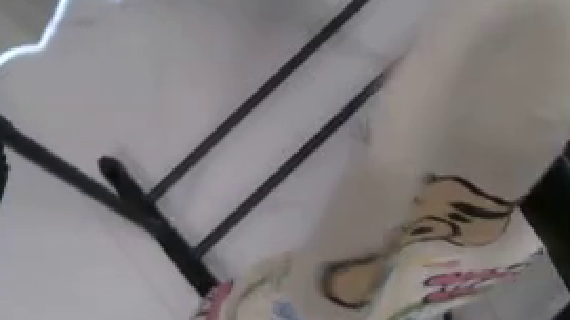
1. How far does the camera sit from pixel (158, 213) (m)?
1.215 m
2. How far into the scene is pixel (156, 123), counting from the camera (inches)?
51.6 in
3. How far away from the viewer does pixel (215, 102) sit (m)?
1.296 m
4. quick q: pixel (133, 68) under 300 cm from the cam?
yes
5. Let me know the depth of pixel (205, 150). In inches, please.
49.6 in
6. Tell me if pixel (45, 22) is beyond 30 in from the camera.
yes
